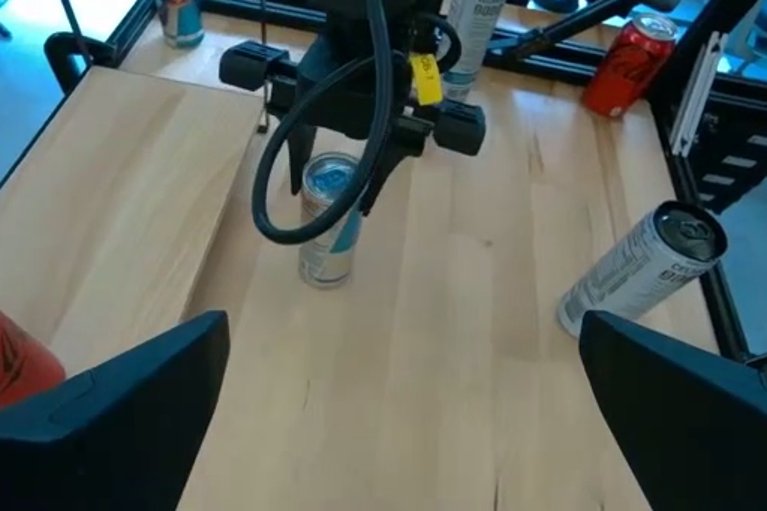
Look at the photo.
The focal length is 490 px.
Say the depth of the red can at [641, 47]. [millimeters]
About 573 millimeters
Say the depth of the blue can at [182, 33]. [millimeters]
About 623 millimeters
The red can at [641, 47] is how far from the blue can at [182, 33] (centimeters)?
About 57 centimeters
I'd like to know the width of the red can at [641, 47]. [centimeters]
About 6 centimeters
